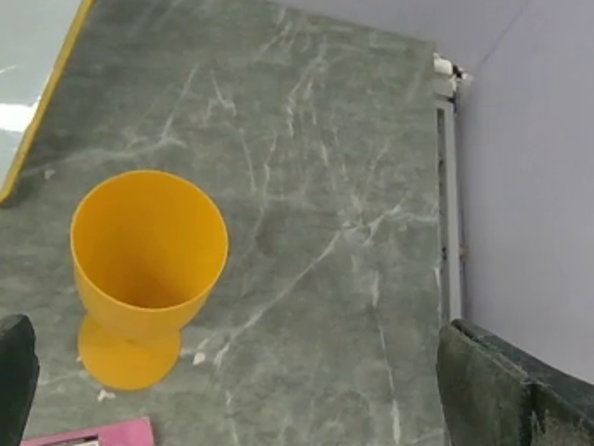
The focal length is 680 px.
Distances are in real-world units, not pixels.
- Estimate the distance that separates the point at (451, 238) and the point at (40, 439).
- 38.6 centimeters
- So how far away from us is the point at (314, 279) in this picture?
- 55.8 centimeters
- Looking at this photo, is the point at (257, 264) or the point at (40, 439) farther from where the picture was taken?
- the point at (257, 264)
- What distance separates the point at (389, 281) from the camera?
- 57.6 centimeters
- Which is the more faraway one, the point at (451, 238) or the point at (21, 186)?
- the point at (451, 238)
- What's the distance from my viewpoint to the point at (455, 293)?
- 59.7 centimeters
